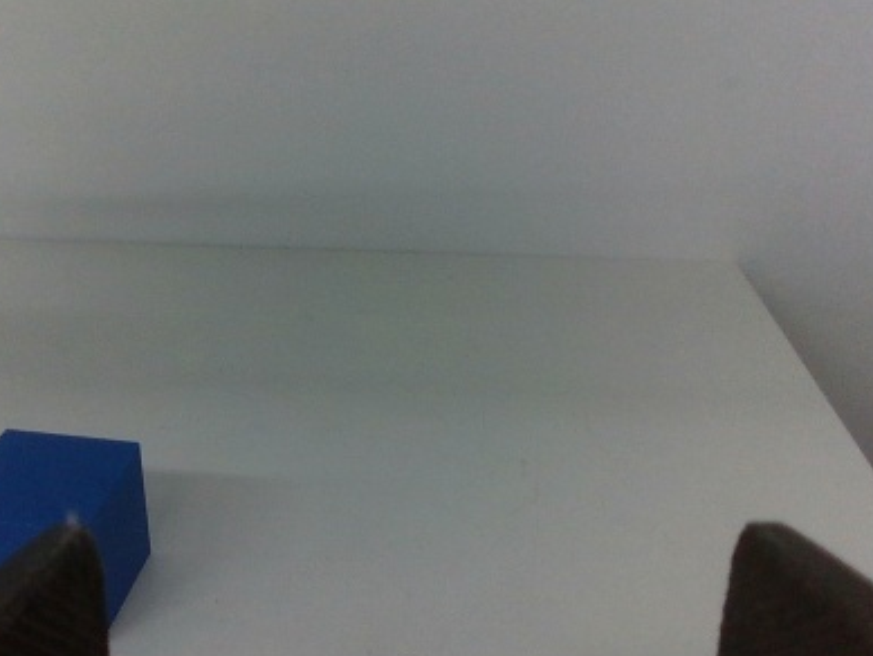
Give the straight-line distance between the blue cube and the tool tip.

About 252 millimetres.

